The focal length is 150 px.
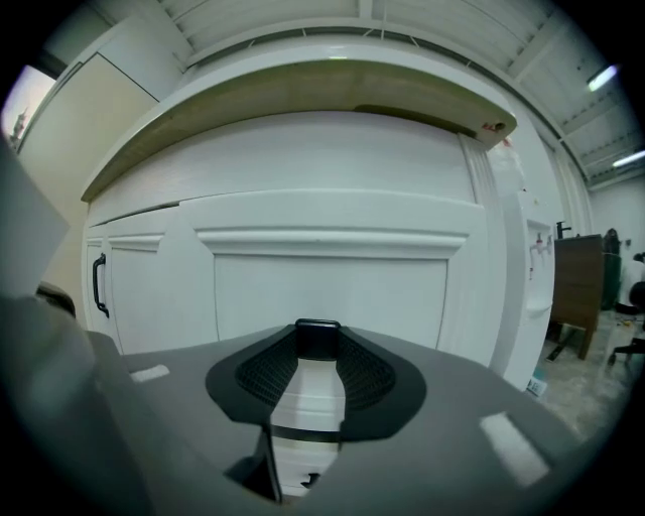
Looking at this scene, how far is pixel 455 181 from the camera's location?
11.6 centimetres

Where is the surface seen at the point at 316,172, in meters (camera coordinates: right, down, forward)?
(-0.005, -0.074, 0.125)

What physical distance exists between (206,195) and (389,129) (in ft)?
0.641

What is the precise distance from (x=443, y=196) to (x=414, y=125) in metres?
0.081

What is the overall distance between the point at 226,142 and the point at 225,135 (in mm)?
11

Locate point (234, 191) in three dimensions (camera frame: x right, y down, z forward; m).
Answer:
(-0.085, -0.062, 0.128)

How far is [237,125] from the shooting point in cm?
12.2

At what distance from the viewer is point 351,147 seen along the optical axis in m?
0.119

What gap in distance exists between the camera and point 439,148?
0.114 meters

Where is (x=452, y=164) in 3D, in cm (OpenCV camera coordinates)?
(13.3, -9.4, 11.5)

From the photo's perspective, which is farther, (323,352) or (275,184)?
(275,184)

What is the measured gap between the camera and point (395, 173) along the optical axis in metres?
0.119

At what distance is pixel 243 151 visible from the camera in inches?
4.92

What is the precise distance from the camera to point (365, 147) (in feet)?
0.388

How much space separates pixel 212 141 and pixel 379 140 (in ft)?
0.585

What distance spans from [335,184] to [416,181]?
0.250ft

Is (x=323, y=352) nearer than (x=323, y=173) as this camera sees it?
Yes

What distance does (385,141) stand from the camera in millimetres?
117

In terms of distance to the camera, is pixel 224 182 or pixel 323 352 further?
pixel 224 182

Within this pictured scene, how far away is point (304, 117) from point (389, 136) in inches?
3.34

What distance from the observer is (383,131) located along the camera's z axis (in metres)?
0.117
